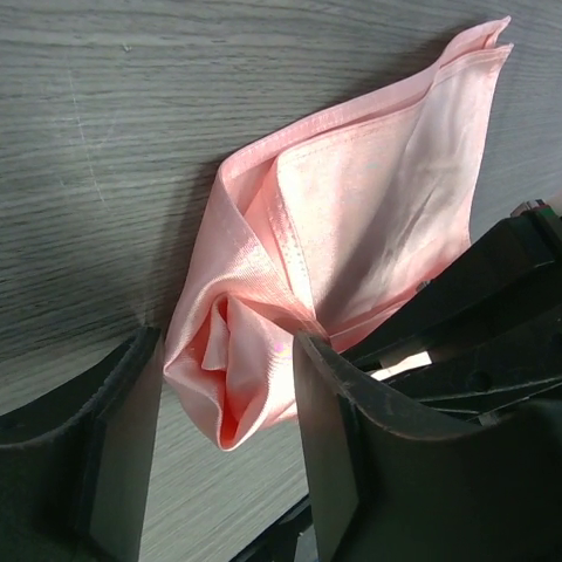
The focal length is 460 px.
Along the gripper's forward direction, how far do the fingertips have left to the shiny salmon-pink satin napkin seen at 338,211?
approximately 7.4 cm
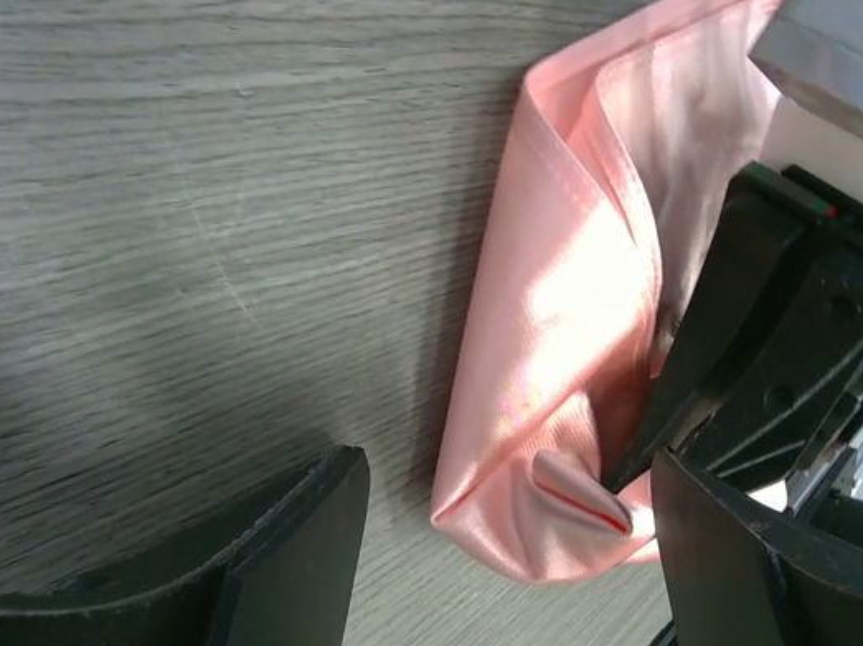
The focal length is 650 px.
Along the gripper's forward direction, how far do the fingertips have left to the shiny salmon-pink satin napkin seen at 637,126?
approximately 11.5 cm
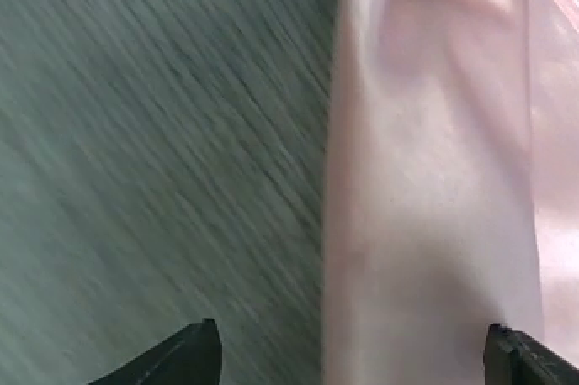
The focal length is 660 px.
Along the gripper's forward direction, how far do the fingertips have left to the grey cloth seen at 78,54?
approximately 5.8 cm
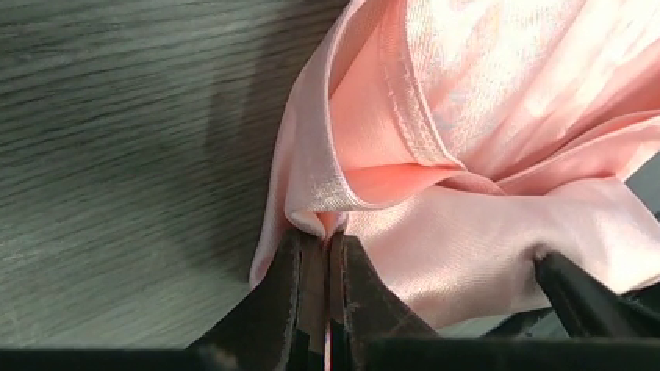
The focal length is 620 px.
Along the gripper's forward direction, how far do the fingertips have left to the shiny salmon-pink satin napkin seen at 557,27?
approximately 5.9 cm
